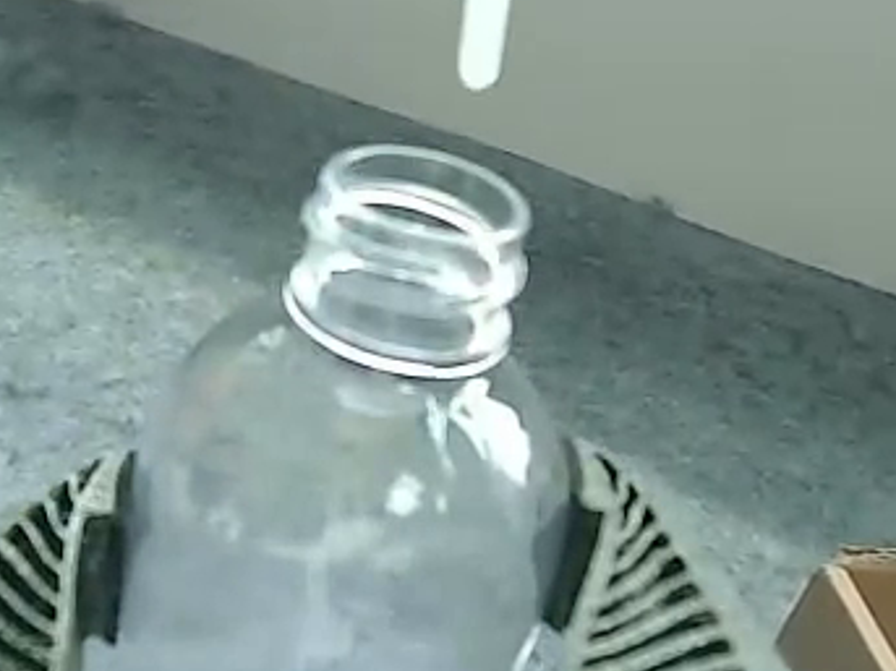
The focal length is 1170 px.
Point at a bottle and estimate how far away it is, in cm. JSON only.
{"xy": [351, 473], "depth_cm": 10.0}
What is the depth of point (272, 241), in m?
0.392
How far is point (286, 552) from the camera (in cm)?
10.1
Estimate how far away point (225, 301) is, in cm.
35.9
